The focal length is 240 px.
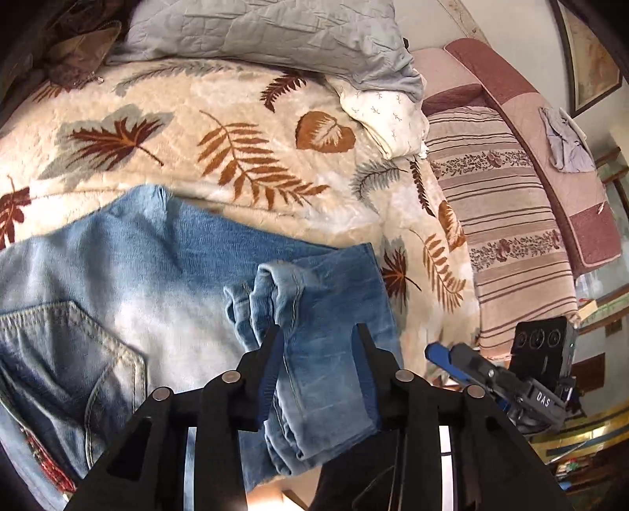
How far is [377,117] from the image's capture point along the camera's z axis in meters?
0.341

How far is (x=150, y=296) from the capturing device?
0.439 feet

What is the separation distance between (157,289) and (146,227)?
0.045 meters

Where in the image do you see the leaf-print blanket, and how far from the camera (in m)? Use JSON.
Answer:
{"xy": [236, 130], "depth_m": 0.246}

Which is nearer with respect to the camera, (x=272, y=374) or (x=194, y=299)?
(x=272, y=374)

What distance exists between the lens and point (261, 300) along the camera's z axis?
0.518 ft

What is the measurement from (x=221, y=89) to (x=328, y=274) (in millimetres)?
293

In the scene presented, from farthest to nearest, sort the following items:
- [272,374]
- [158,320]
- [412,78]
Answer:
[412,78]
[158,320]
[272,374]

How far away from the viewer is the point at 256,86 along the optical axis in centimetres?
29.4

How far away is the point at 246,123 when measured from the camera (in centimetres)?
25.9

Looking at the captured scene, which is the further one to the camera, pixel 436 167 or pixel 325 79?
pixel 436 167

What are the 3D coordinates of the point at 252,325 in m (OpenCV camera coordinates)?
(-0.043, 0.039, 0.154)

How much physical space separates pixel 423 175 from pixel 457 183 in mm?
104

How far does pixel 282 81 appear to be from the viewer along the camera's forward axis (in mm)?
330

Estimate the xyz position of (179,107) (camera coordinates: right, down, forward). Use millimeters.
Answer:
(-160, -185, 207)

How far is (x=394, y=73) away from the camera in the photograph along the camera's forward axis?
12.57 inches

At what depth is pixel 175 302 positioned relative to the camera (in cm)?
14.3

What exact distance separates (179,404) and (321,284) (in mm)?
135
